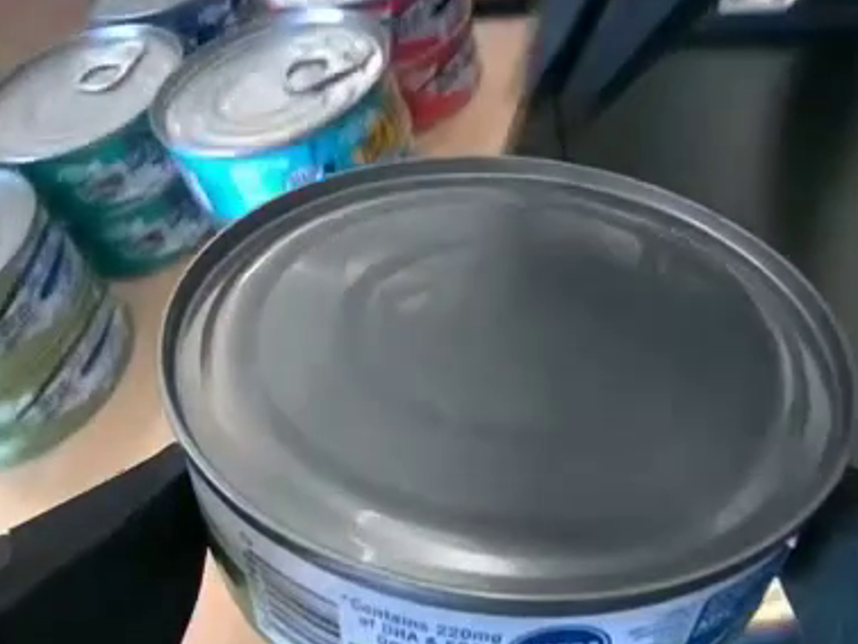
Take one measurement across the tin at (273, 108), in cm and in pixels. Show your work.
True size ≈ 7.4 cm
Edge pixels: (169, 147), (387, 67)
Size in pixels = √((387 - 169)² + (147 - 67)²) = 232 px
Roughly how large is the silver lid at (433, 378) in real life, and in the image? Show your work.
True size ≈ 8.0 cm
Edge pixels: (165, 378), (850, 378)
Size in pixels = 850 - 165 = 685 px
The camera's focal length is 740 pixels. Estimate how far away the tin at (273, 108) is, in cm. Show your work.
Distance = focal length · true size / size in pixels = 740 · 7.4 / 232 = 23.6 cm
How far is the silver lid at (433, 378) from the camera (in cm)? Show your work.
Distance = focal length · true size / size in pixels = 740 · 8.0 / 685 = 8.6 cm
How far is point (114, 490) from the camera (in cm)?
8.7
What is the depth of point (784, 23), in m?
0.521
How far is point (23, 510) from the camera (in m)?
0.240
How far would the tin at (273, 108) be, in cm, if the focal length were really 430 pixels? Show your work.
Distance = focal length · true size / size in pixels = 430 · 7.4 / 232 = 13.7 cm
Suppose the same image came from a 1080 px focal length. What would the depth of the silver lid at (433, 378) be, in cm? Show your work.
Distance = focal length · true size / size in pixels = 1080 · 8.0 / 685 = 12.6 cm
